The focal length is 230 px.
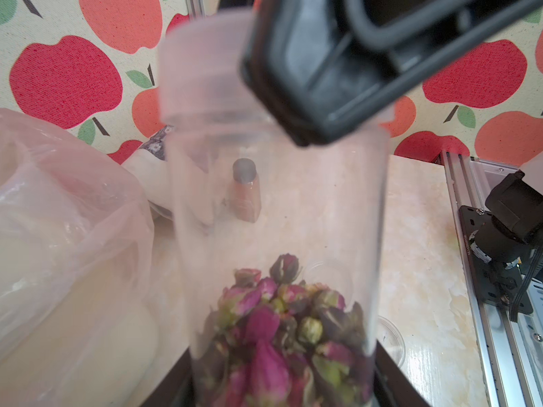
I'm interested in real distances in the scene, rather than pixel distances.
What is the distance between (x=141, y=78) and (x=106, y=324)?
0.578 metres

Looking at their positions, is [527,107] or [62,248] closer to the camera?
[62,248]

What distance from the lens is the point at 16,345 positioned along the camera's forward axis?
0.374 ft

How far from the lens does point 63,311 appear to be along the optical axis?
0.447 feet

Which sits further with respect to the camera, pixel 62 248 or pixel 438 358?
pixel 438 358

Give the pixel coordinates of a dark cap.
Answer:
(244, 170)

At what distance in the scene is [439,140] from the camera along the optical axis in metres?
0.584

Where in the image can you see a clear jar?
(281,212)

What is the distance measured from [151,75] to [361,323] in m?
0.684

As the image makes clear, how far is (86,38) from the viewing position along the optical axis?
45.6cm

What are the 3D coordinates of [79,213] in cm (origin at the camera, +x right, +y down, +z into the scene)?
(-12.9, 0.6, 16.2)

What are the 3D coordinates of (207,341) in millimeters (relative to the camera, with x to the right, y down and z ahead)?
(-22, 45, 82)

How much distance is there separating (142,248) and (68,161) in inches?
3.02

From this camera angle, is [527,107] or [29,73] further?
[527,107]

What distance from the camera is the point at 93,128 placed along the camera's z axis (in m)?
0.503

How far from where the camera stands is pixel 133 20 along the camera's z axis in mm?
520

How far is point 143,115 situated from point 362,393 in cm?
68.8

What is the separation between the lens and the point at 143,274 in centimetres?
20.2

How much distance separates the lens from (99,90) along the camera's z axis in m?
0.498
